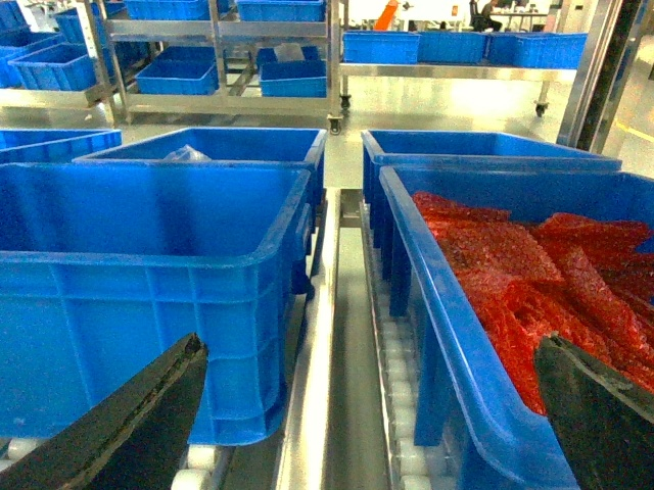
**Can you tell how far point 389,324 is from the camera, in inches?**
19.9 inches.

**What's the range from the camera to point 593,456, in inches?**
3.3 inches.

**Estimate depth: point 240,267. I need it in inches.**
10.1 inches.

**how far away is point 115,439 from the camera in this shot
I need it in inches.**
2.6 inches.

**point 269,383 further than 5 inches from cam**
Yes.

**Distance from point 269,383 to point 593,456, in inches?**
10.8 inches.

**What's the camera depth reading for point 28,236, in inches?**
23.5 inches.

